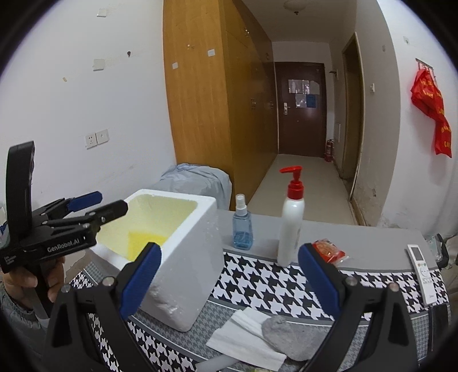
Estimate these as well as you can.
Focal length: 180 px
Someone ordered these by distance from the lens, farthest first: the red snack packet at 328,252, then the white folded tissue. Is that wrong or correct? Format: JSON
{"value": "correct"}

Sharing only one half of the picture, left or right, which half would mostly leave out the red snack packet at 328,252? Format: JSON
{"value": "left"}

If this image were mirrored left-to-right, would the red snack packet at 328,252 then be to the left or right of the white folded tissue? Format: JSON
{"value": "left"}

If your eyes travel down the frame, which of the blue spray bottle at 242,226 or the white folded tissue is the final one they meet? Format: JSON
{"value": "the white folded tissue"}

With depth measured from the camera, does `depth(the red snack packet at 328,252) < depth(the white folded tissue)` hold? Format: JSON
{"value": "no"}

